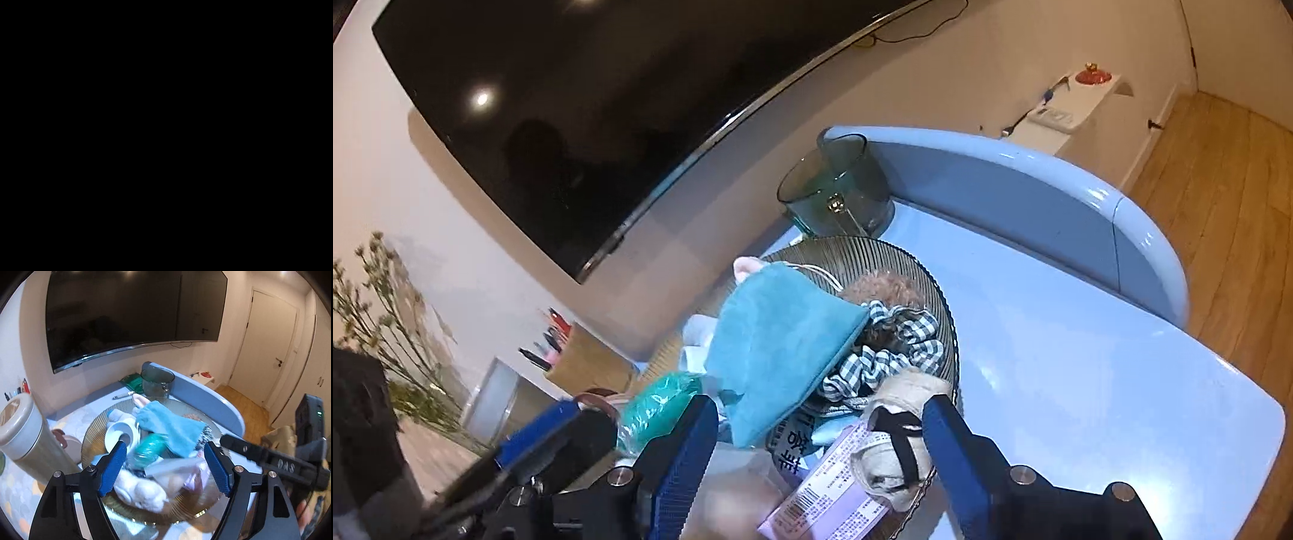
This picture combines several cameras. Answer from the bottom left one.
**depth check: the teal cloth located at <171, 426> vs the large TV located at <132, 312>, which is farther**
The large TV

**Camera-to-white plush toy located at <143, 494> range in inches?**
Around 4.6 inches

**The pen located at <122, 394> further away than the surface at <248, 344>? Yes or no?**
No

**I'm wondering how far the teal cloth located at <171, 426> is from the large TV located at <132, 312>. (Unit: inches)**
Around 12.0 inches

